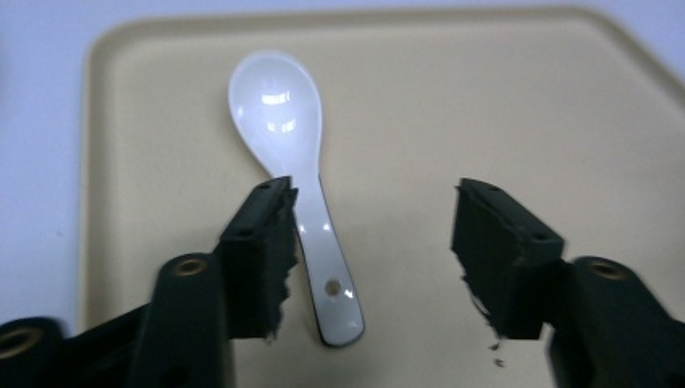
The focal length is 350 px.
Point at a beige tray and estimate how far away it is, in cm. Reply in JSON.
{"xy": [485, 104], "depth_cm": 22.0}
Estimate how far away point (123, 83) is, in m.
0.180
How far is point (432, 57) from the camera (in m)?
0.234
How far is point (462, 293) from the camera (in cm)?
15.2
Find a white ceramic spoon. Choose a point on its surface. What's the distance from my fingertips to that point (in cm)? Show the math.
Where the fingertips would meet: at (372, 217), depth ≈ 11.4 cm
White ceramic spoon: at (278, 113), depth ≈ 16.9 cm
Forward = object depth - fingertip depth = 16.9 - 11.4 = 5.5 cm
Right of the fingertips ≈ -4.0 cm
Down from the fingertips ≈ -4.6 cm
Total distance = √(forward² + right² + down²) = √(5.5² + (-4.0)² + (-4.6)²) = 8.2 cm
